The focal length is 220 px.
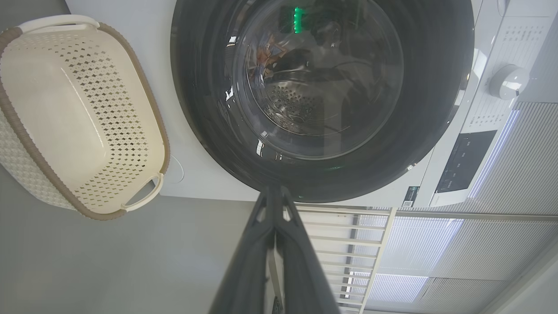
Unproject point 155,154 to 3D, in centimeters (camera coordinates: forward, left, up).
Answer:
(47.0, 26.8, 0.5)

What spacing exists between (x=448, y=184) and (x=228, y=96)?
0.47 metres

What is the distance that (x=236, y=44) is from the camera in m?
0.37

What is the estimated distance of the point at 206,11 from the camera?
0.32 metres

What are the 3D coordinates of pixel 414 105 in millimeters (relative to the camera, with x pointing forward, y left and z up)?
(347, -222, 84)

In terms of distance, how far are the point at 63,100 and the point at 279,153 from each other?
1.379 feet

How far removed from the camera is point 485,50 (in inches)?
11.51

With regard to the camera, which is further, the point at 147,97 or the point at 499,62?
the point at 147,97

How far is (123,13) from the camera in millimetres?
356

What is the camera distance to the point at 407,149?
37.3 centimetres

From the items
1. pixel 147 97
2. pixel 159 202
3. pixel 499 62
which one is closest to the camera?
pixel 499 62

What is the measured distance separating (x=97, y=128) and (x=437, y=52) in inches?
25.08

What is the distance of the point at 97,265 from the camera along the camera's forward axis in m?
0.45

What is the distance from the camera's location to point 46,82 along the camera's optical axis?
0.36 meters

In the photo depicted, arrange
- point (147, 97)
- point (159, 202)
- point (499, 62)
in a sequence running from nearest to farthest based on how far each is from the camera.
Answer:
point (499, 62)
point (147, 97)
point (159, 202)

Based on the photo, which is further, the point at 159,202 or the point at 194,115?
the point at 159,202

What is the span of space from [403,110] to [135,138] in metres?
0.53

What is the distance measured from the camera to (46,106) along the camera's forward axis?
14.19 inches

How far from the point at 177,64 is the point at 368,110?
13.71 inches

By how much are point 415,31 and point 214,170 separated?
1.548 ft

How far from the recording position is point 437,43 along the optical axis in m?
0.29

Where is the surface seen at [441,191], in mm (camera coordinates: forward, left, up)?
(443, -338, -73)

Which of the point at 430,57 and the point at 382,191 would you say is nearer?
the point at 430,57
